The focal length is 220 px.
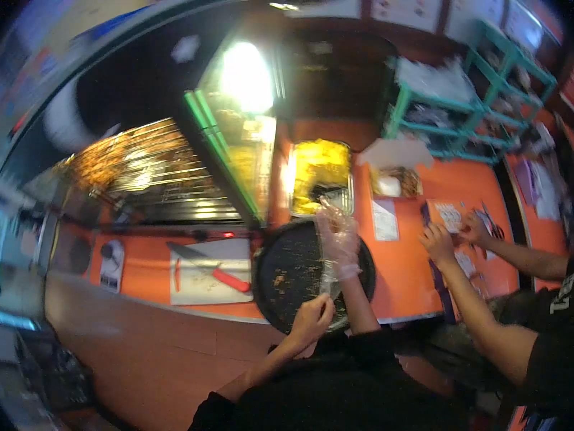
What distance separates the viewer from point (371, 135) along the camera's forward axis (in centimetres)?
118.1

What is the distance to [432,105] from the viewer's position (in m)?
0.536

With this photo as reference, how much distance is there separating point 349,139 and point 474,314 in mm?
974

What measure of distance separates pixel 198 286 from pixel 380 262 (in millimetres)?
594

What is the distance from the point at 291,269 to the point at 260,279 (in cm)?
9.4

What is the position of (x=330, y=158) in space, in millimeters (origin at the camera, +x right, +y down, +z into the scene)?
(145, -193, 718)

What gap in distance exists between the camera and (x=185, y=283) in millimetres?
661

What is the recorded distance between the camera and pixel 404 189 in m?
0.677

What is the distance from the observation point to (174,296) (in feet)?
2.146

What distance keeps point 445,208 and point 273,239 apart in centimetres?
58.4

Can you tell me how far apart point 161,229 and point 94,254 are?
46.6cm

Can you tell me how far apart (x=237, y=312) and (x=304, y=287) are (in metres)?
0.207

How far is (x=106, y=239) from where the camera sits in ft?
2.419

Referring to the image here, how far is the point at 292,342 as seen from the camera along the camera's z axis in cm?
37.8

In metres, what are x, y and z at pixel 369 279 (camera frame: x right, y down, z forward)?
(0.228, 0.176, 0.565)

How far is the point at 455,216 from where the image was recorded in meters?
0.591

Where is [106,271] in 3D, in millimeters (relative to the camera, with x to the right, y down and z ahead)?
(-769, 230, 682)

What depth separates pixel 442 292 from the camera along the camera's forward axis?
520 mm
